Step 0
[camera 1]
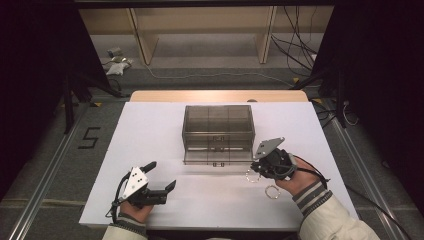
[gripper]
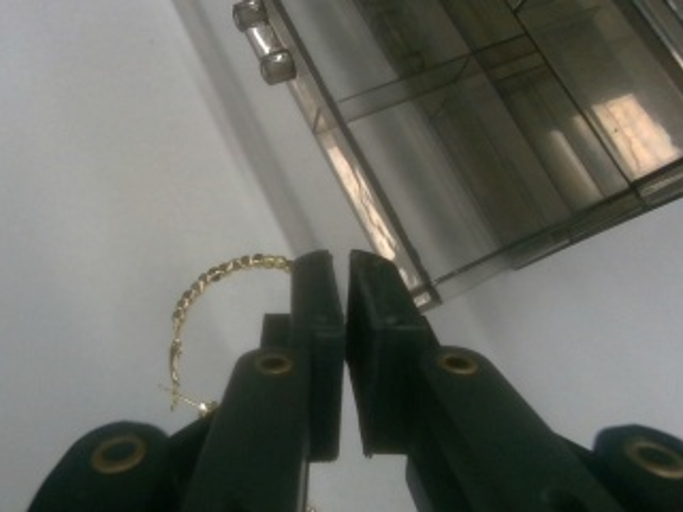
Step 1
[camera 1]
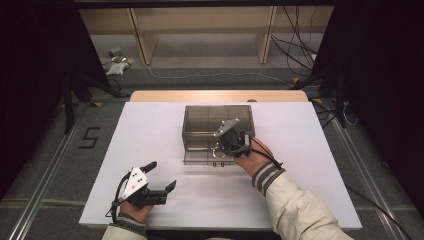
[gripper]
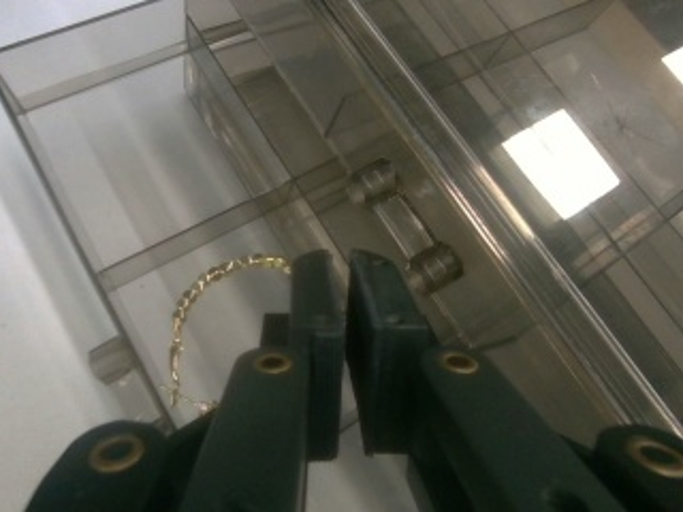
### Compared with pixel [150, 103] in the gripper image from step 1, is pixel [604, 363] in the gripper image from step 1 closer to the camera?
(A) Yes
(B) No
A

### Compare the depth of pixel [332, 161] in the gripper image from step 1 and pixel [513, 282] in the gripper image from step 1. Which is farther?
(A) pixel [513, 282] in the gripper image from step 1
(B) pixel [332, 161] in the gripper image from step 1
B

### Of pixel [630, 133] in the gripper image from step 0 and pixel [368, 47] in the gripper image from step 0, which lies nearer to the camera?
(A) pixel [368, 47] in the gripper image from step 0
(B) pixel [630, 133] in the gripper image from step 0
B

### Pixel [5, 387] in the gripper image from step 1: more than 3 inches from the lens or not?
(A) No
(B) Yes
B

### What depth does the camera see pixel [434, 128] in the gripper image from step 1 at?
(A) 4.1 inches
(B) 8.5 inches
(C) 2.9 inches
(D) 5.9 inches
A

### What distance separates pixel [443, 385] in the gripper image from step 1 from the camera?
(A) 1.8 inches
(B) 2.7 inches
B

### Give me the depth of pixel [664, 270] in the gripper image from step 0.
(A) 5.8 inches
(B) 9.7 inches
B

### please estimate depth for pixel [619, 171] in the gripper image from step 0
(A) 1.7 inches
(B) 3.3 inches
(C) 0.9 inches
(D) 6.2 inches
D

